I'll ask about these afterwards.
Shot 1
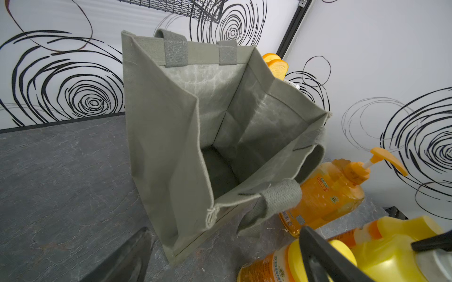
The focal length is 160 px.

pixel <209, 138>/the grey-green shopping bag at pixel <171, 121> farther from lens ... pixel <209, 138>
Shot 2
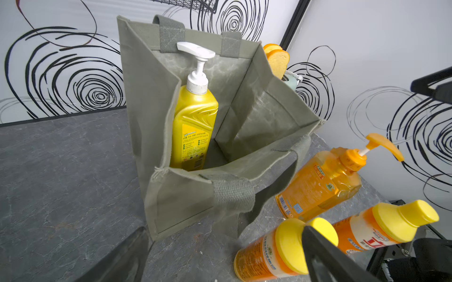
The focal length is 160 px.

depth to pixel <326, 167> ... 31 cm
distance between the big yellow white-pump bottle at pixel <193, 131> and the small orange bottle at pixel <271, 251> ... 22 cm
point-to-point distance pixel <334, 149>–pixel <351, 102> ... 43 cm
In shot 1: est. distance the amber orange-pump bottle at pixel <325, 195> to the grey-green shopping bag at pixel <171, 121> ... 31 cm
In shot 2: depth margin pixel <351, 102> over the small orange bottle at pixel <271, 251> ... 42 cm
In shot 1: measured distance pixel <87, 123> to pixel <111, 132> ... 7 cm
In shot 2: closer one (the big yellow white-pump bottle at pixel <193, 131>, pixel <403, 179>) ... the big yellow white-pump bottle at pixel <193, 131>
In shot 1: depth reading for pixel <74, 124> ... 42 cm
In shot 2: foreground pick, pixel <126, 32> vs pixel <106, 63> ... pixel <126, 32>
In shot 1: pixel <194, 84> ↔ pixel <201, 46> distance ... 5 cm
